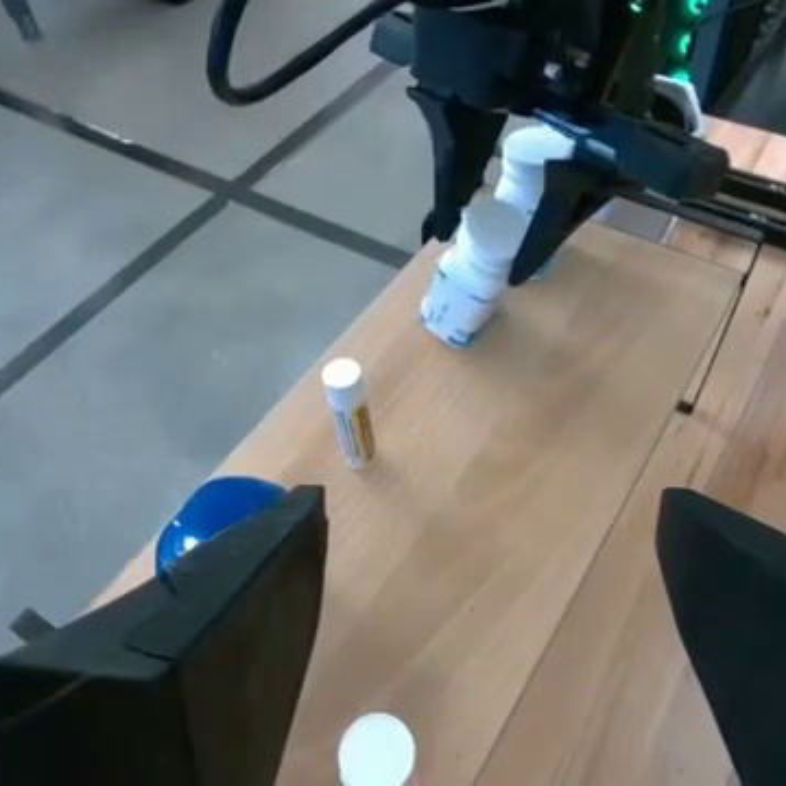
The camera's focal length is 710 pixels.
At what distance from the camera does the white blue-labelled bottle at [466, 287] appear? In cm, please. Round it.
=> 41 centimeters
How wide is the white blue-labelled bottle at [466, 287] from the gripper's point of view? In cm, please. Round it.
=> 4 centimeters
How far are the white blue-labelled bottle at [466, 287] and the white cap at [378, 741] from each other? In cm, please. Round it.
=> 25 centimeters
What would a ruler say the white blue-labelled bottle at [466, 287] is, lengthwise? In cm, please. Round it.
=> 9 centimeters
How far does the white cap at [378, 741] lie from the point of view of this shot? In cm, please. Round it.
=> 24 centimeters
